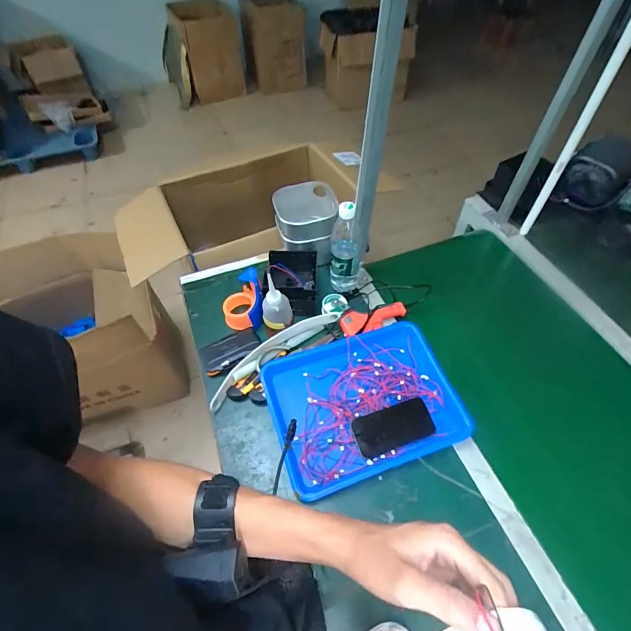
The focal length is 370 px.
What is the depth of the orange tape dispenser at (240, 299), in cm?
83.4
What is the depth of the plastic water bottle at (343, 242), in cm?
80.6
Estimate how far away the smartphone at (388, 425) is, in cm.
66.4
